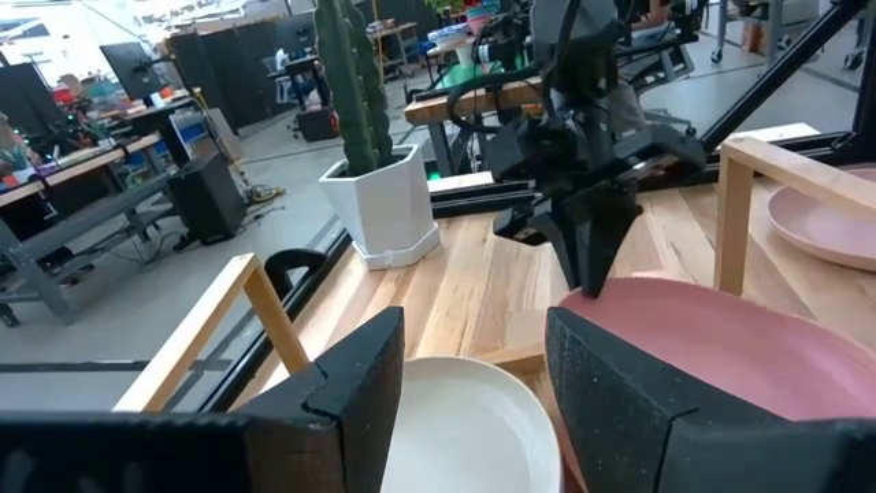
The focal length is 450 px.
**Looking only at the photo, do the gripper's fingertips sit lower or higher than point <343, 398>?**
higher

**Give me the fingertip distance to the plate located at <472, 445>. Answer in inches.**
10.4

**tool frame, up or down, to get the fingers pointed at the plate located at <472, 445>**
down

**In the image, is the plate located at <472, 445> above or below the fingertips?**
below

